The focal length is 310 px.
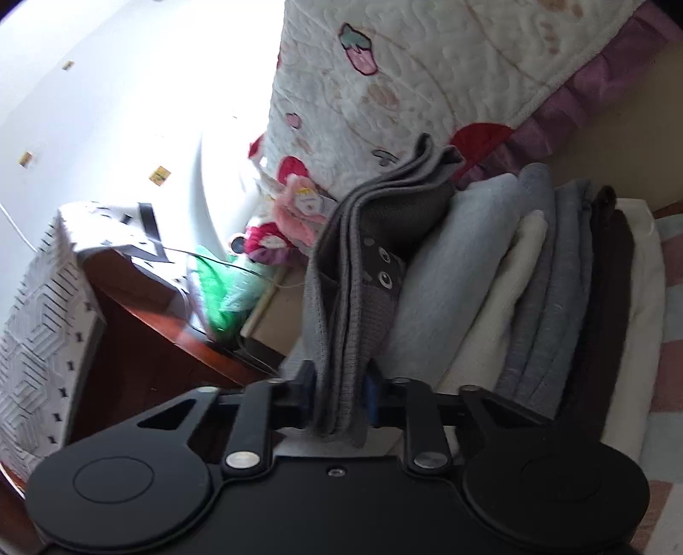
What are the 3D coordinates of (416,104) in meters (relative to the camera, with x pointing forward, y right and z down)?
(0.343, 0.106, -0.249)

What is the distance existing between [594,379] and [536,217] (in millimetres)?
122

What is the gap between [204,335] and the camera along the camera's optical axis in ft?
2.465

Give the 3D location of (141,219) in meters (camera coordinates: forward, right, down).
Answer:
(0.442, -0.312, -0.130)

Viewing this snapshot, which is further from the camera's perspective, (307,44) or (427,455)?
(307,44)

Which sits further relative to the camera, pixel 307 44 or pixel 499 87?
pixel 307 44

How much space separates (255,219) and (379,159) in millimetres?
492

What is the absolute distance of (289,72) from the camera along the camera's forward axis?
44.9 cm

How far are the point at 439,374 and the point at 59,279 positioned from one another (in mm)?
544

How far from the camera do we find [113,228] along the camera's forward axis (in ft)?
1.277

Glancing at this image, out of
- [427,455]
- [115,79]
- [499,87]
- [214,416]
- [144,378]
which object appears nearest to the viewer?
[427,455]

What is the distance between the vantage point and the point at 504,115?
0.914ft

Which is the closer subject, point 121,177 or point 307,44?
point 307,44

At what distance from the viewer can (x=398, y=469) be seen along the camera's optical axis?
0.058 meters

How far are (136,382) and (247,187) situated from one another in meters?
0.809

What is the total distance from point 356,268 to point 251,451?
0.310ft

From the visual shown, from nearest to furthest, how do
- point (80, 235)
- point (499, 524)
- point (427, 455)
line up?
1. point (499, 524)
2. point (427, 455)
3. point (80, 235)

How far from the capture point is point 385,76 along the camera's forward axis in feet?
1.085

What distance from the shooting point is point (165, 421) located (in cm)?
7.4

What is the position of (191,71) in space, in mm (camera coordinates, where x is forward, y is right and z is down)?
(964, -581, -935)

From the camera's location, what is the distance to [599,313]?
178 mm

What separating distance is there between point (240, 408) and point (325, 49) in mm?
473

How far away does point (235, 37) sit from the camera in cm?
89.1
